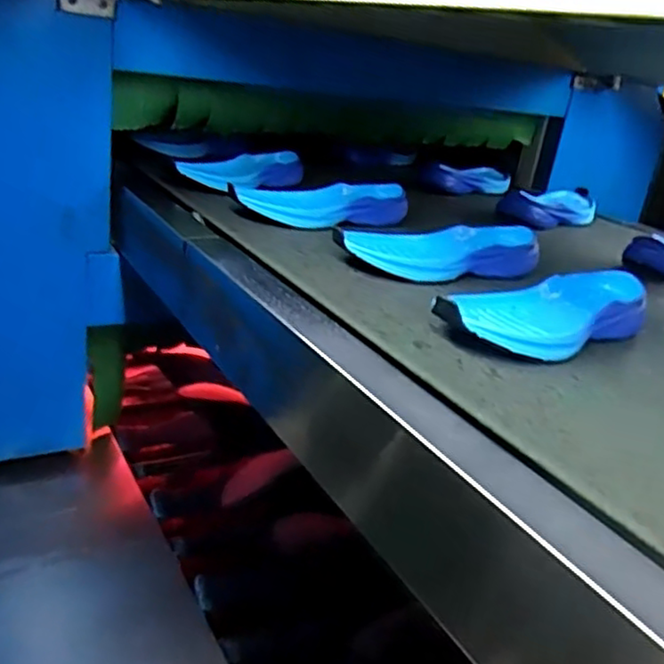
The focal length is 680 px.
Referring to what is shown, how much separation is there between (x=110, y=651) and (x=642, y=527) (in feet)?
1.853

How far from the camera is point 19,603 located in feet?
2.357

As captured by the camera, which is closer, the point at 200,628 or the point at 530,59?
the point at 200,628

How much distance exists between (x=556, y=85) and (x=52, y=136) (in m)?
0.874

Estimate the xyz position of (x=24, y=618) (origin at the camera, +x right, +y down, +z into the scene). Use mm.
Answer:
(-319, 297, 704)

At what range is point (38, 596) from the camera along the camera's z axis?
28.79 inches

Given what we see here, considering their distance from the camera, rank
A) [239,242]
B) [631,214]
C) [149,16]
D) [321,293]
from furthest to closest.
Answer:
[631,214], [149,16], [239,242], [321,293]

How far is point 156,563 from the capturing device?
2.664ft

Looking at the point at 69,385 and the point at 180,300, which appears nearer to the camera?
the point at 180,300

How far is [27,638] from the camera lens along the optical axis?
68.2 cm

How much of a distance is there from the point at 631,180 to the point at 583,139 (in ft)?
0.532

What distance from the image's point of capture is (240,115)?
0.978 meters

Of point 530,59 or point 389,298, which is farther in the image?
point 530,59

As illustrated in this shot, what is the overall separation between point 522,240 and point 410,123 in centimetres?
48.3

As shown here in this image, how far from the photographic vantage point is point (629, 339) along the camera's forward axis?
60.2 cm

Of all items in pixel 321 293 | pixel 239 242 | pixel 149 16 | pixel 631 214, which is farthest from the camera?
pixel 631 214

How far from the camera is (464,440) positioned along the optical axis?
1.271 feet

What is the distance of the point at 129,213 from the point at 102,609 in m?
0.457

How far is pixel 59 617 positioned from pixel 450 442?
0.539m

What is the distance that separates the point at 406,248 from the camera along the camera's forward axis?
2.268ft

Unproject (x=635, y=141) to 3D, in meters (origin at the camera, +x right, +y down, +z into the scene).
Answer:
(0.556, -0.350, 1.245)

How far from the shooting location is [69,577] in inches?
30.19

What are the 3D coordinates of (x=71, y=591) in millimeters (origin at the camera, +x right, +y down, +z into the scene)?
(-287, 287, 749)
